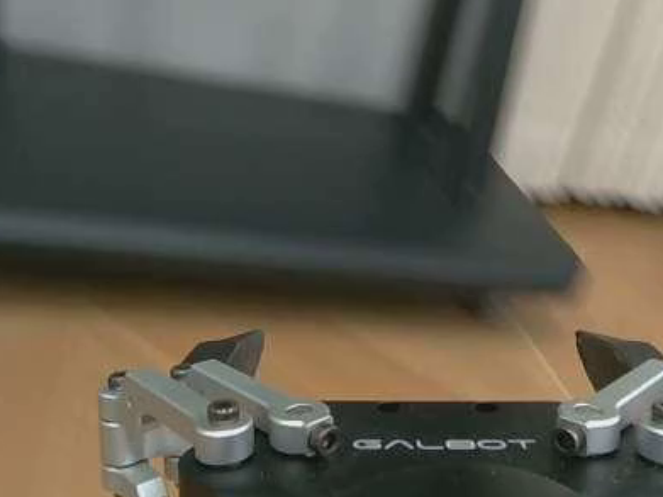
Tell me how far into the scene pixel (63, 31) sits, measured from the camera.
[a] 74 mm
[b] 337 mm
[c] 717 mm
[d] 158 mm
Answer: [c]
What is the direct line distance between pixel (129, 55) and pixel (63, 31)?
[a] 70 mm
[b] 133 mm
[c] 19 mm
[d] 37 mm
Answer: [a]
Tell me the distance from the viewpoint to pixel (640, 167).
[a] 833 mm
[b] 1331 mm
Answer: [a]
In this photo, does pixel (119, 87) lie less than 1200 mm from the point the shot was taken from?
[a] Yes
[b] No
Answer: [a]
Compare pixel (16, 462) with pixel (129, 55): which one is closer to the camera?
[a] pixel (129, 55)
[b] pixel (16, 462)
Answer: [b]
